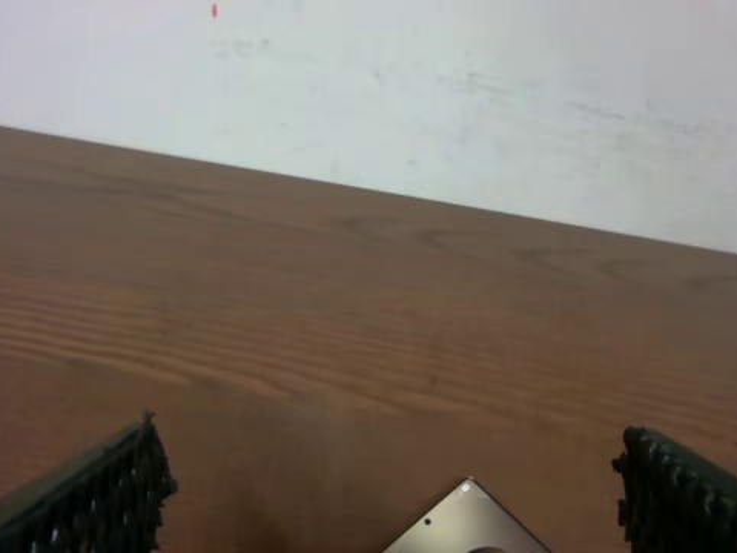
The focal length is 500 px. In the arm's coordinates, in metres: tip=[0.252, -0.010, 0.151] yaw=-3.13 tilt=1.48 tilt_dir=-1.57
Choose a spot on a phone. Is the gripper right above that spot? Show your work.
Phone: pixel (467, 524)
Spot straight below the gripper: below the picture
Offset right in the picture ≈ 0.060 m
Offset up in the picture ≈ 0.085 m
Picture right, in the arm's axes = (cos(yaw), sin(yaw)) = (cos(-3.13), sin(-3.13)) = (-1.000, -0.012)
Picture up, in the arm's axes = (-sin(yaw), cos(yaw)) = (0.012, -1.000)
Move = offset right × picture right + offset up × picture up = 0.060 × (-1.000, -0.012) + 0.085 × (0.012, -1.000) = (-0.059, -0.086) m
Goal = tip + move = (0.252, -0.010) + (-0.059, -0.086) = (0.193, -0.096) m
Distance to move = √((-0.059)² + (-0.086)²) = 0.104 m
Lined up (within 0.02 m)? 0.104 ≥ 0.02, so no
